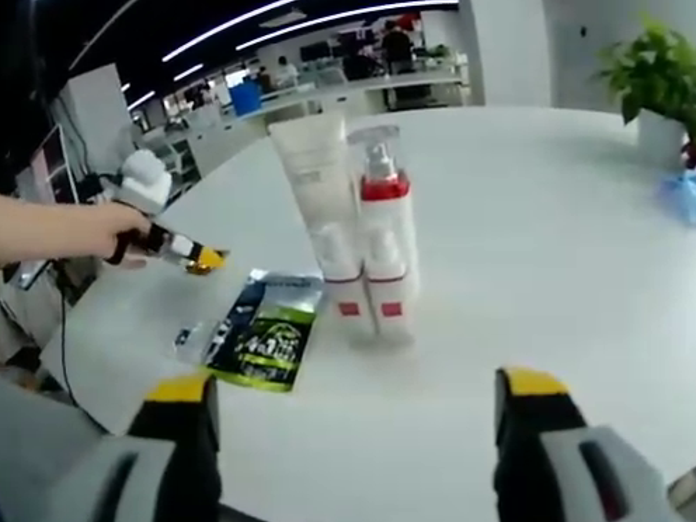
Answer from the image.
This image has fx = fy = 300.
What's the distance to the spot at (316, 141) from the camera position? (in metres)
Roughly 0.202 metres from the viewpoint.
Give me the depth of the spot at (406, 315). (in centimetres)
22.0 centimetres from the camera.
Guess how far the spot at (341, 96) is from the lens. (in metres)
Its depth is about 2.130 metres.
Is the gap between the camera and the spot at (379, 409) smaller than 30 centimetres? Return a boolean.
True
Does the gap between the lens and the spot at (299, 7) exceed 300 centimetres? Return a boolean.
True
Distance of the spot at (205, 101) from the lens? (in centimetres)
I'd say 434.3 centimetres.
